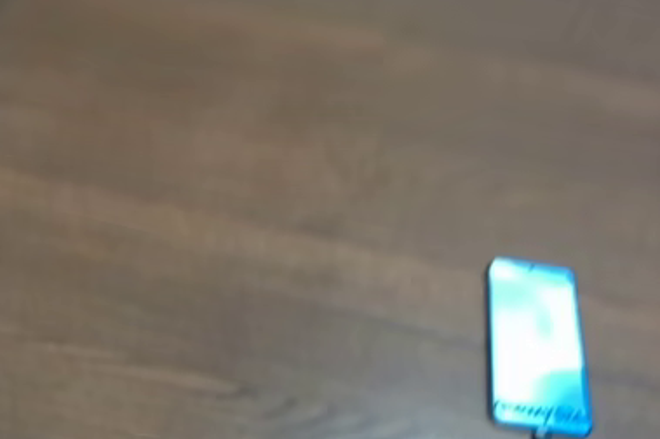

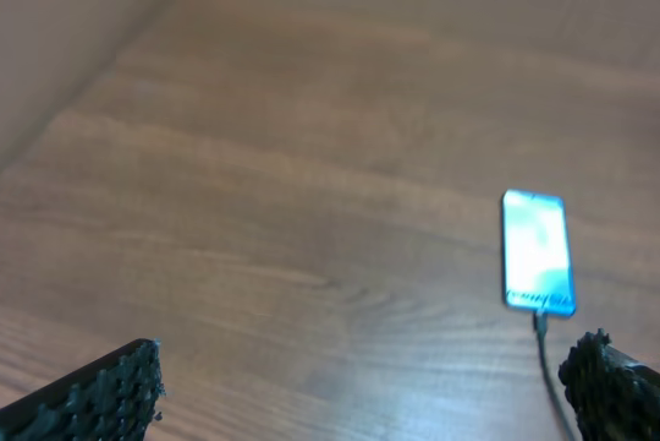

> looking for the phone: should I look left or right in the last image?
right
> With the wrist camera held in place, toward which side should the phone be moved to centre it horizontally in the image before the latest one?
left
